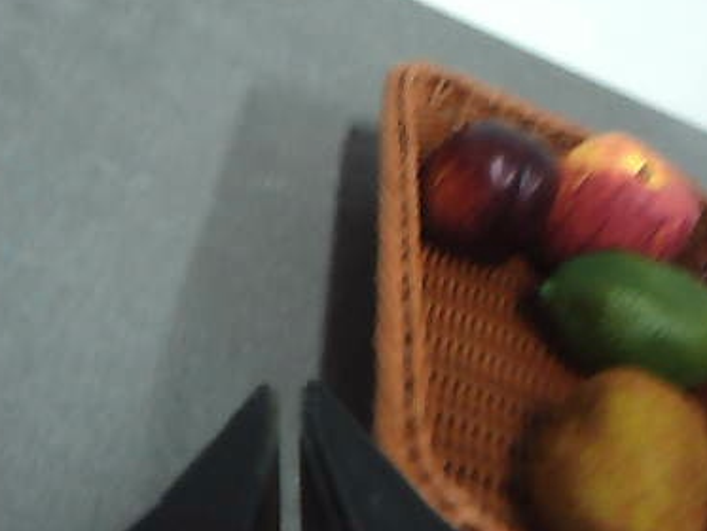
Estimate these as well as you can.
Question for the scene: gripper goes 30 cm ahead in its facing direction — is the wicker basket at pixel (x=455, y=372) still beyond it?
[A] No [B] Yes
Answer: A
What forward distance along the gripper's pointing direction separates the fingertips from the green fruit at pixel (x=639, y=313)?
[A] 21 cm [B] 34 cm
Answer: A
How far left or right should I steer the arm to line up with the wicker basket at pixel (x=455, y=372)?
[A] 6 cm to the right [B] 6 cm to the left
Answer: A
Ignoring left-right and up-down, how far ahead of the fingers along the gripper's axis is the orange-brown fruit at pixel (x=620, y=467)?
[A] 12 cm [B] 7 cm
Answer: A
Forward gap along the gripper's pointing direction between gripper tips and the dark purple fruit at pixel (x=488, y=186)?
[A] 25 cm [B] 53 cm
Answer: A
Identify whether the green fruit at pixel (x=639, y=313) is left or right of the gripper in the image.
[A] left [B] right
Answer: B
From the jaws, how far left or right is the red fruit at pixel (x=624, y=198)?
[A] 15 cm to the left [B] 15 cm to the right
Answer: B
Determine the lateral and vertical displacement of the end effector required to align it with the orange-brown fruit at pixel (x=620, y=467) in the gripper's own frame.
[A] 10 cm to the left, 10 cm up [B] 10 cm to the left, 10 cm down [C] 10 cm to the right, 10 cm up [D] 10 cm to the right, 10 cm down
Answer: D
